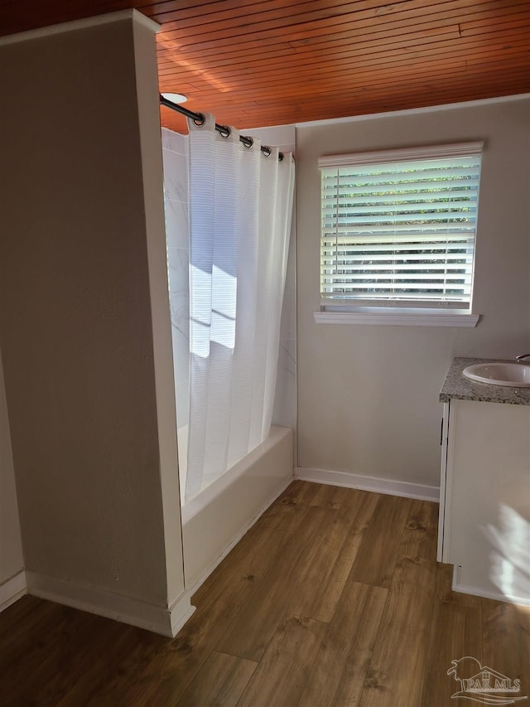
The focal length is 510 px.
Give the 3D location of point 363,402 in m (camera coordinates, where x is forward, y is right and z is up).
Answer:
(3.05, 0.59, -0.29)

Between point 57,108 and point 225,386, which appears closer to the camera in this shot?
point 57,108

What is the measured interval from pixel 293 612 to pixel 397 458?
1.26m

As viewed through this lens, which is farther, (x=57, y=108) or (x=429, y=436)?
(x=429, y=436)

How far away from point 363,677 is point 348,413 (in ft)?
5.16

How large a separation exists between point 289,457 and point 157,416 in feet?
5.09

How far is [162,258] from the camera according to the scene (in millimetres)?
1778

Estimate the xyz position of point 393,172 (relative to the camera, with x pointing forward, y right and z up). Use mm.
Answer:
(2768, 698, 979)

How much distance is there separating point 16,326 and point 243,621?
1441 millimetres

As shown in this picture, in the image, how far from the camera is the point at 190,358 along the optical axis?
2252mm

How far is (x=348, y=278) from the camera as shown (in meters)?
2.97

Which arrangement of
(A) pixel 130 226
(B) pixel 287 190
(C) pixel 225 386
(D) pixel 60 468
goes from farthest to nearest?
1. (B) pixel 287 190
2. (C) pixel 225 386
3. (D) pixel 60 468
4. (A) pixel 130 226

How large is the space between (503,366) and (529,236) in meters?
0.67

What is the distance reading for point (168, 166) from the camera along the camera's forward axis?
2.77 meters

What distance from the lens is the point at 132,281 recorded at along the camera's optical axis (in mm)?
1735

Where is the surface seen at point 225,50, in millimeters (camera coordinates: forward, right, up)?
(1877, -145, 1111)

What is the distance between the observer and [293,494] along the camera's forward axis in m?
3.06

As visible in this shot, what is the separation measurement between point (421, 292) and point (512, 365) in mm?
609

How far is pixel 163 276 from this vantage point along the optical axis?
5.87 ft

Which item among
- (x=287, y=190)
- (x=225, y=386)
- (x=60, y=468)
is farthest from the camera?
(x=287, y=190)

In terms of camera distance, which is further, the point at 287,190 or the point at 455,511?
the point at 287,190

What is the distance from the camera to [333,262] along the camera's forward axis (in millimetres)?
3000

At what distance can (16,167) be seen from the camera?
5.92 ft
